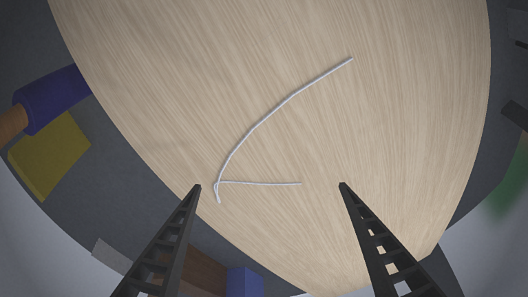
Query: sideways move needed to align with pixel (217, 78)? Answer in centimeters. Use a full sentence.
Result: Measured sideways from the fingers, the position of pixel (217, 78) is 5.0 centimeters left.
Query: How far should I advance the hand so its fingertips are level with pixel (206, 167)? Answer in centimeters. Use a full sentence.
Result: The forward distance from the fingertips along the gripper's axis to pixel (206, 167) is 9.2 centimeters.
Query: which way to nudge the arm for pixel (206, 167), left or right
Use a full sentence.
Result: Relative to my fingers, pixel (206, 167) is on my left.
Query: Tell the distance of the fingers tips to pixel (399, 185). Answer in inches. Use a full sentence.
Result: Measured at the fingertips, my distance to pixel (399, 185) is 11.3 inches.
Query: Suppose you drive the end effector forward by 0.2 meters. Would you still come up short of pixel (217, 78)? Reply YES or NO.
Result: NO
